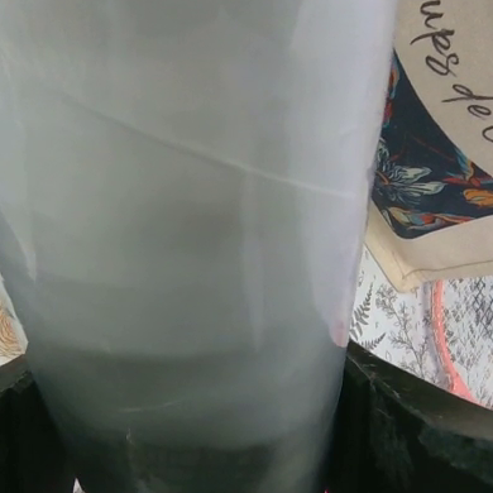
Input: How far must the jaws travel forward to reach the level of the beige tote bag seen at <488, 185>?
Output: 12.6 cm
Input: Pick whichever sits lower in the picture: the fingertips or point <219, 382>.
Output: point <219, 382>
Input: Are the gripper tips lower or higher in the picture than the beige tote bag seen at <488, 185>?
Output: lower
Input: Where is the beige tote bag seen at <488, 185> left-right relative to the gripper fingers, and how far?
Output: 15.9 cm right
